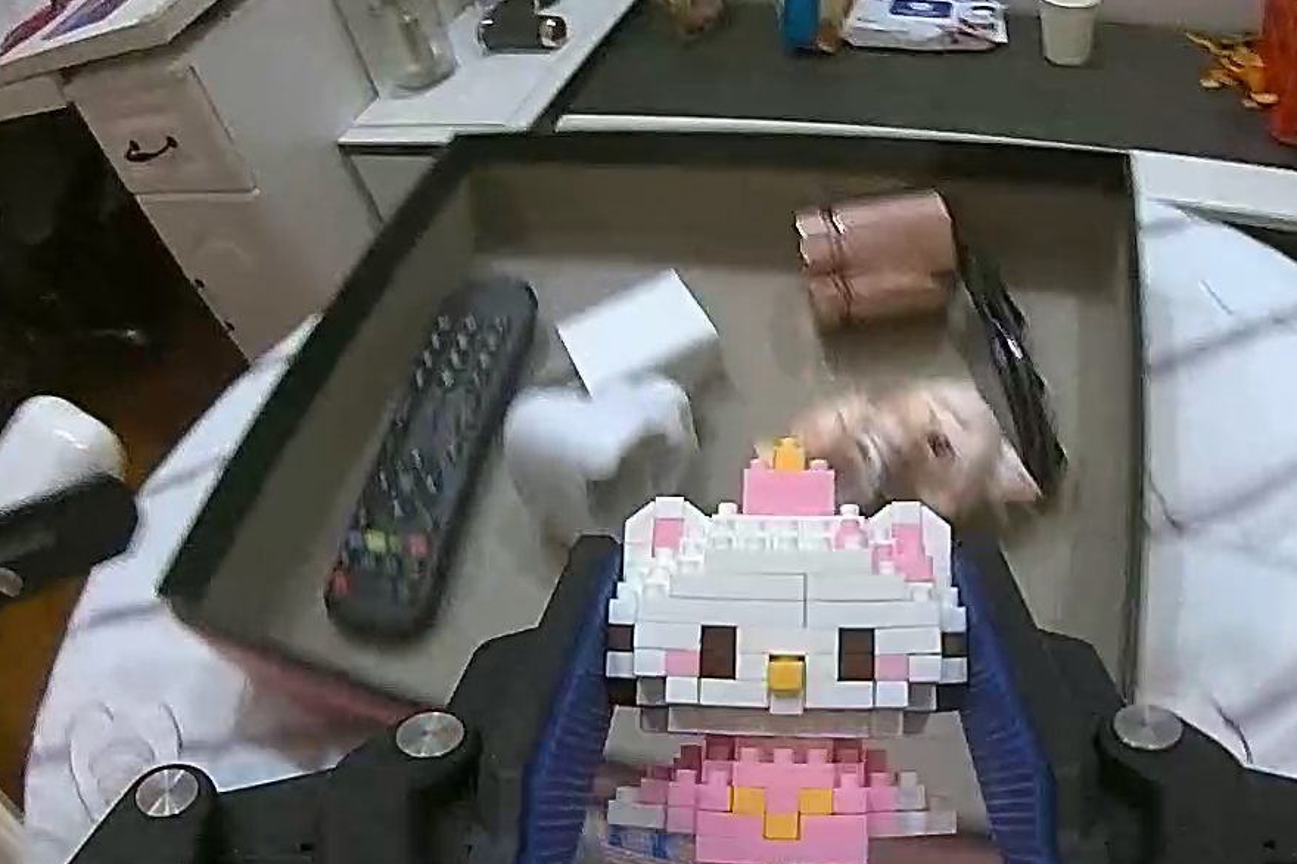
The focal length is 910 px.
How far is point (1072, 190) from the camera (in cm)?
31.8
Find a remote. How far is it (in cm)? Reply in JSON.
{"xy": [383, 586], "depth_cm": 27.4}
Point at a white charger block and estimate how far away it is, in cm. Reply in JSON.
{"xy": [653, 326], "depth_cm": 32.0}
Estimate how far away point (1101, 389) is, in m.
0.299
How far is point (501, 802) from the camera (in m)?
0.069
